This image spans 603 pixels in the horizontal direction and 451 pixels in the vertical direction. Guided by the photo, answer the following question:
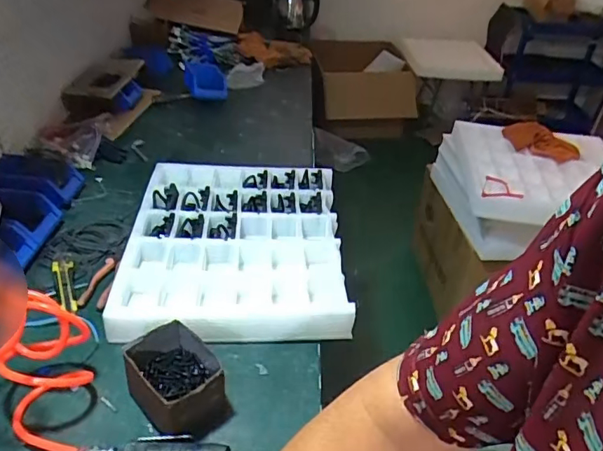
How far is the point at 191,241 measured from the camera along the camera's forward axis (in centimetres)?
101.5

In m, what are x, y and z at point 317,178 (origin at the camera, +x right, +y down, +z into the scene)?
(0.039, -0.112, 1.203)

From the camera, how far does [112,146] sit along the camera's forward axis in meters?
1.326

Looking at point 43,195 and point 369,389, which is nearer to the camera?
point 369,389

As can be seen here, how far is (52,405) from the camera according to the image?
76.0 centimetres

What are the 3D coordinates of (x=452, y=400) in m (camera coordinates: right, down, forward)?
(0.096, 0.112, 0.325)

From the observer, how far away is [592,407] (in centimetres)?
23.4

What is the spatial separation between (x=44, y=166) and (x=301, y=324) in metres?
0.701

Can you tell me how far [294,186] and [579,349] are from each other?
0.996 meters

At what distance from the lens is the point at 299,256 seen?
1.072 m

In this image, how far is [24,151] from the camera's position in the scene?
1183 millimetres

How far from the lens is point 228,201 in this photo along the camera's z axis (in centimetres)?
116.9

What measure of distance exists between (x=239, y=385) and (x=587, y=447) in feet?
2.186

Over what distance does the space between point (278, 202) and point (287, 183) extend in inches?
3.21

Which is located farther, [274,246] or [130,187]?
[130,187]

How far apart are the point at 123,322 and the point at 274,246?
33.6 cm

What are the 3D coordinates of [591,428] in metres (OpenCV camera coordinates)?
(0.132, 0.093, 0.232)

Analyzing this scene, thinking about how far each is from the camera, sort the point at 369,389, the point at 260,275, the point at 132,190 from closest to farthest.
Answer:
the point at 369,389, the point at 260,275, the point at 132,190

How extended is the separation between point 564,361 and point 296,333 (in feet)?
2.242

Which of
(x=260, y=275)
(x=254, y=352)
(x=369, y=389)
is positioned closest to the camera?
(x=369, y=389)

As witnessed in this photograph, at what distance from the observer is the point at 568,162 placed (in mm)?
1698

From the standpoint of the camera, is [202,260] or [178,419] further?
[202,260]

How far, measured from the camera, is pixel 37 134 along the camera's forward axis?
1.267 meters
